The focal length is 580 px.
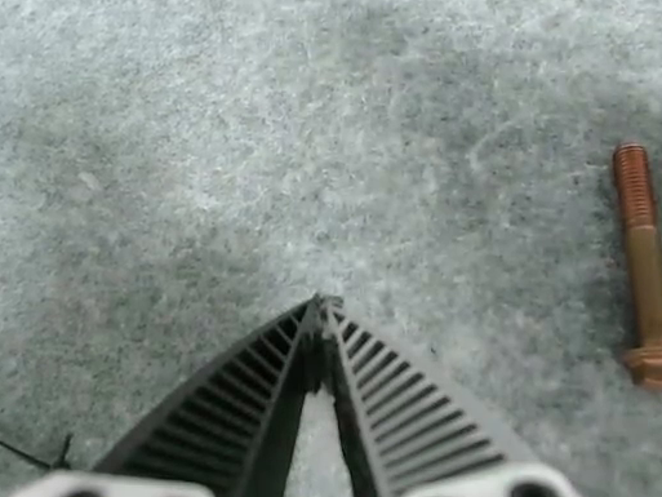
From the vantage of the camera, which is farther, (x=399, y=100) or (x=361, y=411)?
(x=399, y=100)

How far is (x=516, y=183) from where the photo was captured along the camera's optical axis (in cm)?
18.2

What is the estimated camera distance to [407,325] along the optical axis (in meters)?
0.173

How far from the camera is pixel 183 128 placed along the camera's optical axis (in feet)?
0.670

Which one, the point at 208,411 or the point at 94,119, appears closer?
the point at 208,411

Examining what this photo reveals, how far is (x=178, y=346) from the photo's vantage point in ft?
0.592

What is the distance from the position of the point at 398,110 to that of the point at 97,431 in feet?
0.453

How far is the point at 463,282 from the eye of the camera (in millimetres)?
175

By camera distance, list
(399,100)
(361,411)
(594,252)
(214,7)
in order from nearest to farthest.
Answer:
(361,411), (594,252), (399,100), (214,7)

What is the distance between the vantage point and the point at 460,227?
180 mm

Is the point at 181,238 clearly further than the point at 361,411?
Yes

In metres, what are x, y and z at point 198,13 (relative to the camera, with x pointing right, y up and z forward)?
(-0.050, 0.089, 0.219)

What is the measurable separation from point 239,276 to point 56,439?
7.2 cm

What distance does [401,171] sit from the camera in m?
0.188

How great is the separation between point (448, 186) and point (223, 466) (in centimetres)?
12.4

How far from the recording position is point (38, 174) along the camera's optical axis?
20.6 centimetres

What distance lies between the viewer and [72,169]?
205mm

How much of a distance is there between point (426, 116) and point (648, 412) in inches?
4.30

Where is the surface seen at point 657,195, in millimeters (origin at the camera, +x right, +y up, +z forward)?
(99, 16, 176)

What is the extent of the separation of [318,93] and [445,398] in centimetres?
13.5

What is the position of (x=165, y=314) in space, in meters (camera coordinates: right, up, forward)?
(-0.052, -0.021, 0.184)

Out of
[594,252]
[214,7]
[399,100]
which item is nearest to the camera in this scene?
[594,252]

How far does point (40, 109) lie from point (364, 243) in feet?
0.431
